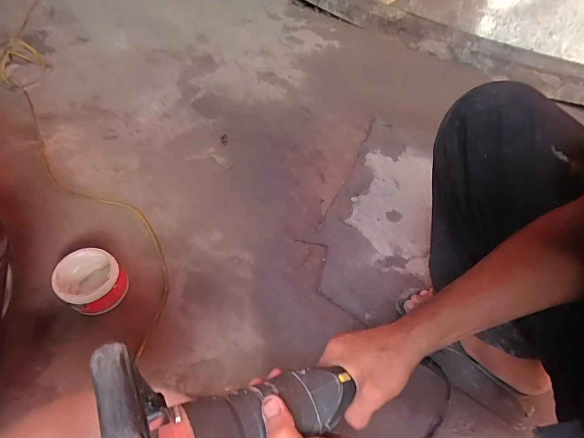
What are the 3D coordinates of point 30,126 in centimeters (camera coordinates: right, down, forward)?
(-72.7, -25.9, 94.3)

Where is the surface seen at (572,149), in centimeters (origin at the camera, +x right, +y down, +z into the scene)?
(30.7, -7.6, 37.1)

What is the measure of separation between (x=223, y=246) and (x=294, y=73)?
735 millimetres

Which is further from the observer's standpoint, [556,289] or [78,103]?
[78,103]

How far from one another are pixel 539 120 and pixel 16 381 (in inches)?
33.56

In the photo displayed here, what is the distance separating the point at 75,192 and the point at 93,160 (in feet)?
0.35

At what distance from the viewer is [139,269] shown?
27.31 inches

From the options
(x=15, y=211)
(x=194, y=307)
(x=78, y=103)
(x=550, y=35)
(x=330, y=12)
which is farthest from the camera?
(x=330, y=12)

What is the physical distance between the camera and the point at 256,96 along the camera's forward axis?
3.468ft

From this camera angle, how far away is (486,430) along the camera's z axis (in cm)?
57.9

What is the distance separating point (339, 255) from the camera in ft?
2.48

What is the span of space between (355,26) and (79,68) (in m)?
1.06

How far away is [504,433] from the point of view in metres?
0.58

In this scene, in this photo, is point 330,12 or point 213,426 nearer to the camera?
point 213,426

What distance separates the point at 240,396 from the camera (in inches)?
12.36

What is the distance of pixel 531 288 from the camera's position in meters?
0.34

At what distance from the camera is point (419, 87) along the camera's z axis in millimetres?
1234

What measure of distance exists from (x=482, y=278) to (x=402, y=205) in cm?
50.7

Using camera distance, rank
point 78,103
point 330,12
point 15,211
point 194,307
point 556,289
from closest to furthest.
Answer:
point 556,289 → point 194,307 → point 15,211 → point 78,103 → point 330,12

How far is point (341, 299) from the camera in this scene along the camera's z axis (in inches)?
27.28

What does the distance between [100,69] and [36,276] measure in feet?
2.51

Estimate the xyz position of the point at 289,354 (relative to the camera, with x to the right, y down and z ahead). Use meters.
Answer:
(-0.006, 0.253, 0.634)

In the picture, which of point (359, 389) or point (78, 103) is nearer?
point (359, 389)
